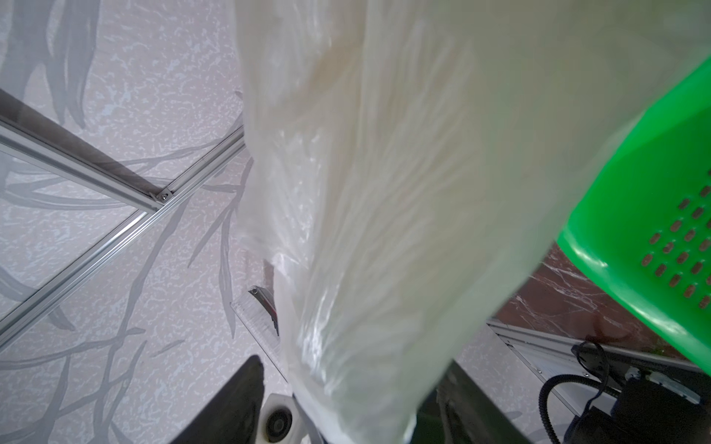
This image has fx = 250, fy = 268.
Can you tell me the distance from the gripper's fingers to the green basket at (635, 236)? Use a full sentence.
Measured at the fingertips, my distance to the green basket is 17.2 centimeters.
